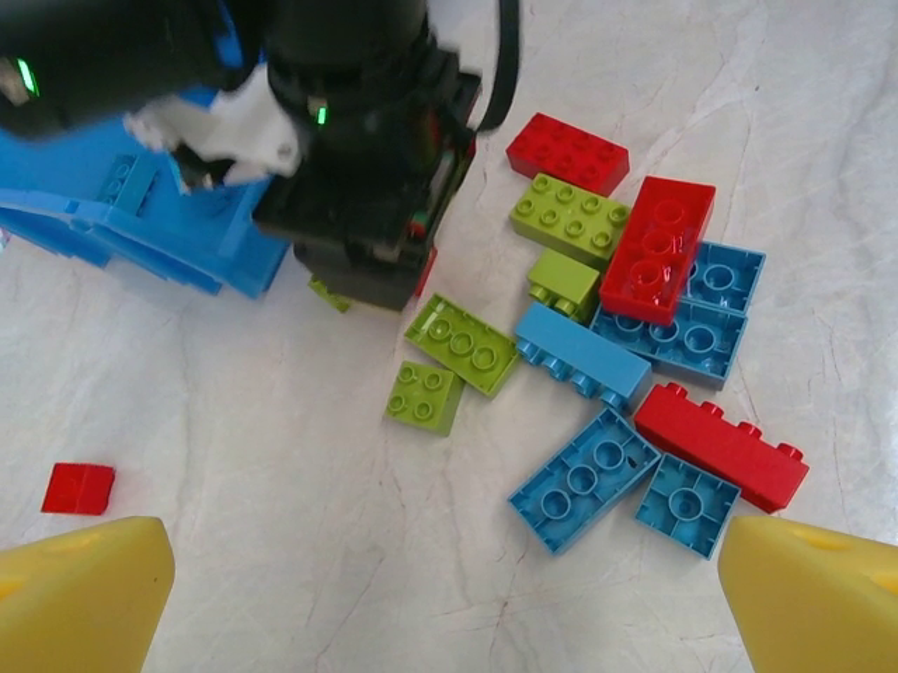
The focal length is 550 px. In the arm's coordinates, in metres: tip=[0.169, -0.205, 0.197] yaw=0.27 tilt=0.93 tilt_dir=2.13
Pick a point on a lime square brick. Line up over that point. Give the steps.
Lime square brick: pixel (425, 396)
Where the gripper would land: (587, 571)
Error right in the image ~ -0.071 m
Error up in the image ~ 0.086 m
Image right, in the arm's axes = (cos(yaw), sin(yaw)) = (cos(0.27), sin(0.27)) = (0.964, 0.267)
Image up, in the arm's axes = (-sin(yaw), cos(yaw)) = (-0.267, 0.964)
Move = error right * image right + error up * image up = -0.071 * (0.964, 0.267) + 0.086 * (-0.267, 0.964) = (-0.091, 0.064) m
Goal = tip + move = (0.169, -0.205) + (-0.091, 0.064) = (0.078, -0.141) m
Length of the move = sqrt((-0.091)**2 + 0.064**2) = 0.111 m
Lined up to begin with (within 0.02 m)? 0.111 >= 0.02, so no
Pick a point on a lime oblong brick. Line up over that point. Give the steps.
Lime oblong brick: pixel (469, 347)
Where the gripper would land: (587, 571)
Error right in the image ~ -0.048 m
Error up in the image ~ 0.112 m
Image right, in the arm's axes = (cos(yaw), sin(yaw)) = (cos(0.27), sin(0.27)) = (0.964, 0.267)
Image up, in the arm's axes = (-sin(yaw), cos(yaw)) = (-0.267, 0.964)
Move = error right * image right + error up * image up = -0.048 * (0.964, 0.267) + 0.112 * (-0.267, 0.964) = (-0.076, 0.095) m
Goal = tip + move = (0.169, -0.205) + (-0.076, 0.095) = (0.093, -0.110) m
Length of the move = sqrt((-0.076)**2 + 0.095**2) = 0.122 m
Lined up to begin with (within 0.02 m)? 0.122 >= 0.02, so no
